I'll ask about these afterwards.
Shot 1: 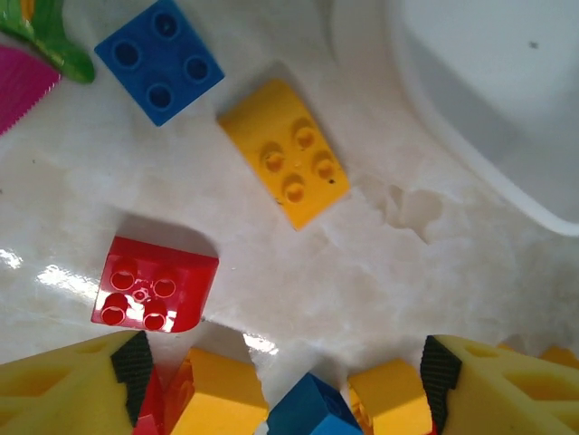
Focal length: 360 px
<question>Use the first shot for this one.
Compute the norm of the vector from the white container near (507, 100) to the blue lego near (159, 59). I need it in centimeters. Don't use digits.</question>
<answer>Eighteen centimetres</answer>
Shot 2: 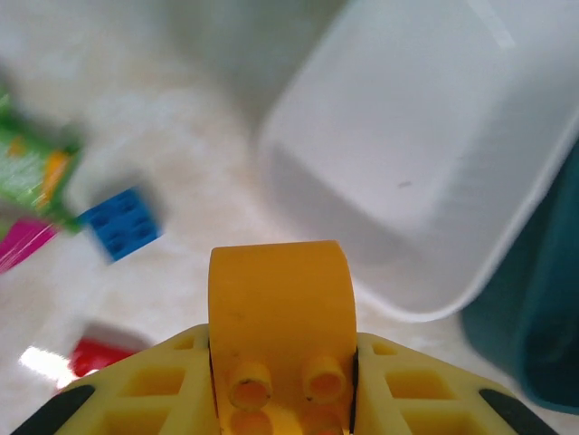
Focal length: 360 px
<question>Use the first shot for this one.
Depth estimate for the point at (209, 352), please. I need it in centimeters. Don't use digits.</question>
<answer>Nineteen centimetres</answer>
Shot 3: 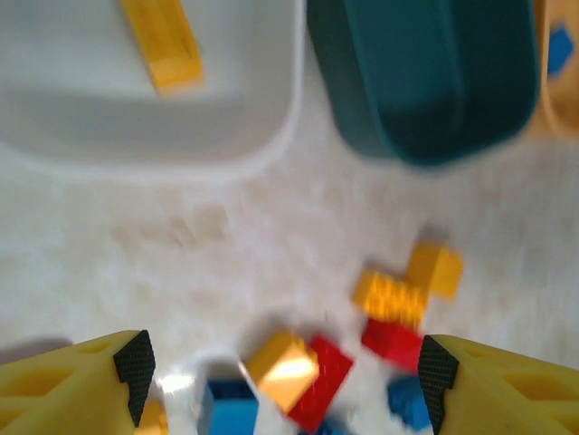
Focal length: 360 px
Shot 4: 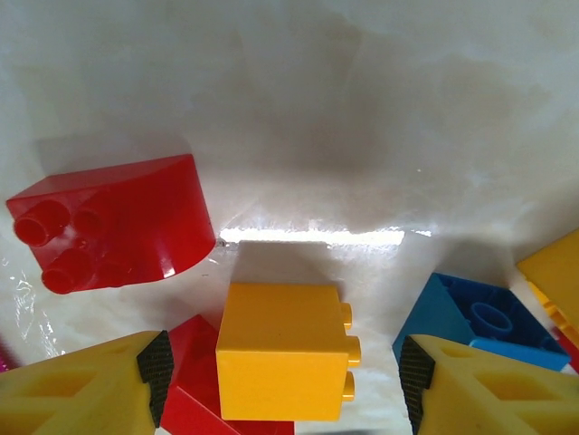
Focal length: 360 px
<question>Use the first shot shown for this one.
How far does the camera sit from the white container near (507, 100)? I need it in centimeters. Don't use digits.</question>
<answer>Nineteen centimetres</answer>
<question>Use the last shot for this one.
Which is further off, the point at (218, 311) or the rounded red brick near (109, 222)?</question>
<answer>The point at (218, 311)</answer>
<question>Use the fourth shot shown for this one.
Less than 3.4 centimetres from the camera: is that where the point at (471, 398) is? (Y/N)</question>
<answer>N</answer>
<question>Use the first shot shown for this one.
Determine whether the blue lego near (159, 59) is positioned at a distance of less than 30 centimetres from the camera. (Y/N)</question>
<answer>Y</answer>
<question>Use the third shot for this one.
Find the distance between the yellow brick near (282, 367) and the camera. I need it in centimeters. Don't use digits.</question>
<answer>Twenty-five centimetres</answer>
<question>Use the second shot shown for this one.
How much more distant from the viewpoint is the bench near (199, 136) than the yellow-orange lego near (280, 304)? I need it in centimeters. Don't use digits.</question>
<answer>Fourteen centimetres</answer>
